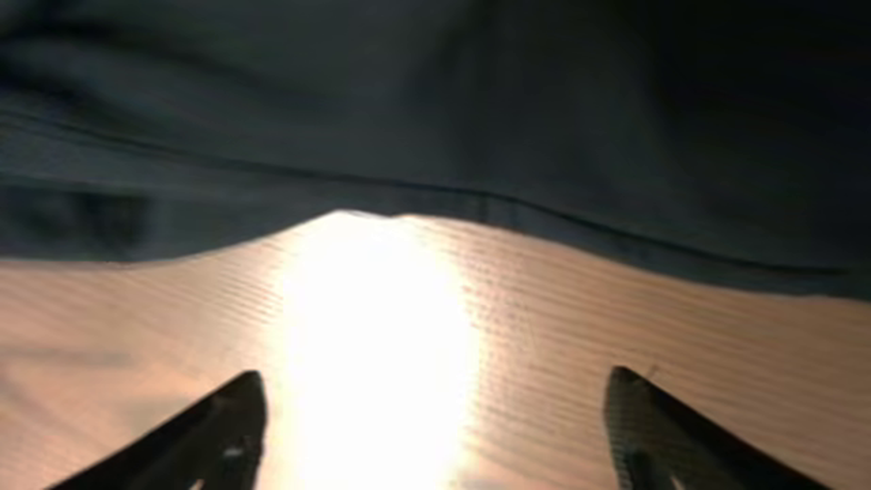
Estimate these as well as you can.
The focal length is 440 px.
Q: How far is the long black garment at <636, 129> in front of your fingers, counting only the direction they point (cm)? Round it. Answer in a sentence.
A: Only counting the approach direction, the long black garment at <636, 129> is forward of the fingertip plane by 8 cm.
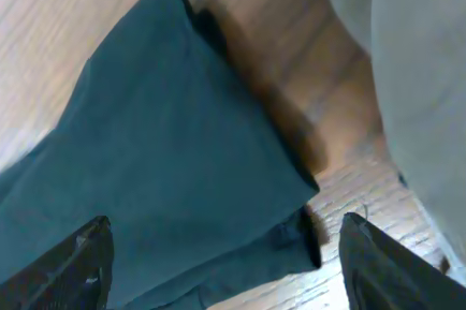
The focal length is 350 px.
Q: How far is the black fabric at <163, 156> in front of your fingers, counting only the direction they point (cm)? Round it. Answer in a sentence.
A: Only counting the approach direction, the black fabric at <163, 156> is forward of the fingertip plane by 9 cm.
